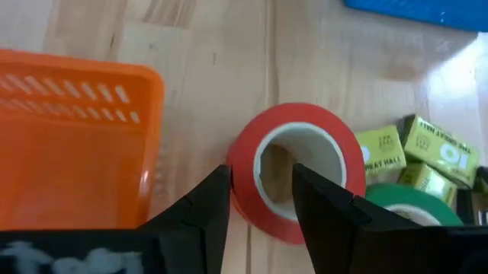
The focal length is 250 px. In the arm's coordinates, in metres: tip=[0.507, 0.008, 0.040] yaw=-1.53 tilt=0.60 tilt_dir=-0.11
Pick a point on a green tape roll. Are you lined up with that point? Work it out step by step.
Green tape roll: at (412, 201)
Where the gripper would land, going straight down: (267, 179)
Offset right in the image ≈ 0.088 m
Offset up in the image ≈ -0.011 m
Image right, in the arm's axes = (cos(yaw), sin(yaw)) = (cos(-1.53), sin(-1.53)) = (0.041, -0.999)
Image up, in the arm's axes = (-sin(yaw), cos(yaw)) = (0.999, 0.041)
Move = offset right · image right + offset up · image up = 0.088 · (0.041, -0.999) + (-0.011) · (0.999, 0.041) = (-0.007, -0.088) m
Target = tip + move = (0.507, 0.008) + (-0.007, -0.088) = (0.500, -0.080) m
Distance to move = √((-0.007)² + (-0.088)²) = 0.088 m
Lined up (within 0.02 m)? 0.088 ≥ 0.02, so no
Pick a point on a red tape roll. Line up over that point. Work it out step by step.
Red tape roll: at (259, 131)
Where the gripper would land, going straight down: (267, 179)
Offset right in the image ≈ -0.005 m
Offset up in the image ≈ 0.019 m
Image right, in the arm's axes = (cos(yaw), sin(yaw)) = (cos(-1.53), sin(-1.53)) = (0.041, -0.999)
Image up, in the arm's axes = (-sin(yaw), cos(yaw)) = (0.999, 0.041)
Move = offset right · image right + offset up · image up = -0.005 · (0.041, -0.999) + 0.019 · (0.999, 0.041) = (0.019, 0.006) m
Target = tip + move = (0.507, 0.008) + (0.019, 0.006) = (0.526, 0.014) m
Distance to move = √(0.019² + 0.006²) = 0.01992 m
Lined up before the move (within 0.02 m)? 0.01992 < 0.02, so yes
